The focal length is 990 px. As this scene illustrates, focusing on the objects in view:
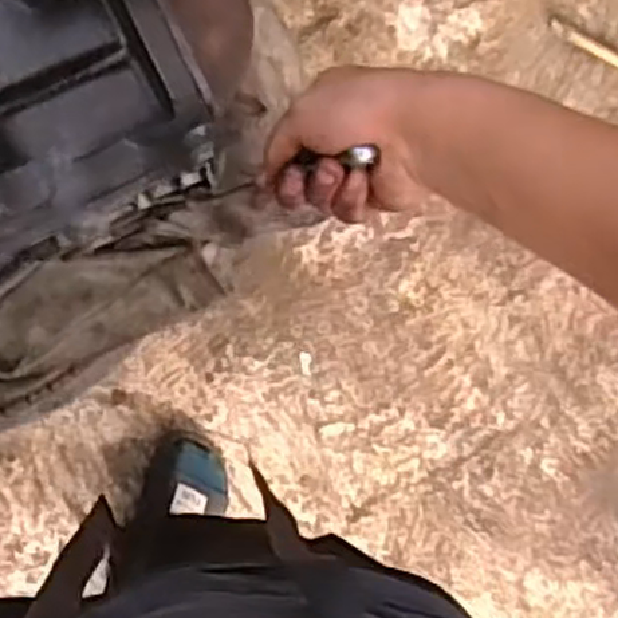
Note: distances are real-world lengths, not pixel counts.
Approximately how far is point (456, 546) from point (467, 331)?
286mm

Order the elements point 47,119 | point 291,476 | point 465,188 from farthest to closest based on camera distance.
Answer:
1. point 291,476
2. point 47,119
3. point 465,188

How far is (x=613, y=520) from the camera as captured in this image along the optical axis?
1.455 m

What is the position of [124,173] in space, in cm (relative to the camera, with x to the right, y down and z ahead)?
(-10.5, -7.7, 55.5)

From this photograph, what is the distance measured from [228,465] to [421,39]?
0.649 m

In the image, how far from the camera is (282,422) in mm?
1353

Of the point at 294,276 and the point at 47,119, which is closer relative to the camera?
the point at 47,119

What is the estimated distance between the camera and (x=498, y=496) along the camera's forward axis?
142.3 centimetres

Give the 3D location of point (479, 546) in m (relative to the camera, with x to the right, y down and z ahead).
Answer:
(0.220, 0.312, 1.413)

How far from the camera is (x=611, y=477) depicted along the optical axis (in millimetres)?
1460

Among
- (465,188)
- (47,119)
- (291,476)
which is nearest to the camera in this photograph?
(465,188)

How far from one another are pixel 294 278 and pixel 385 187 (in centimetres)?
86.7

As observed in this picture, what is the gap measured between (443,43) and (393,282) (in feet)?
1.139

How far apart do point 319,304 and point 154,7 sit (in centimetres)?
80.6

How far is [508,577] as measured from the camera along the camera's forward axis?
4.656 feet

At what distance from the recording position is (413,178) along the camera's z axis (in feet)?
1.590

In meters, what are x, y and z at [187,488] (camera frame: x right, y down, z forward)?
(-0.157, 0.226, 1.278)

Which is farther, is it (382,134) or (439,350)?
(439,350)

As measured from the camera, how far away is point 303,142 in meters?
0.500

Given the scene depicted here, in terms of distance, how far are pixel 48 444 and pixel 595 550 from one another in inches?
29.52

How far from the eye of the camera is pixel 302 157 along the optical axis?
1.698 ft

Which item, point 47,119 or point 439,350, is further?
point 439,350

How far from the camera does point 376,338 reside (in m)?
1.387
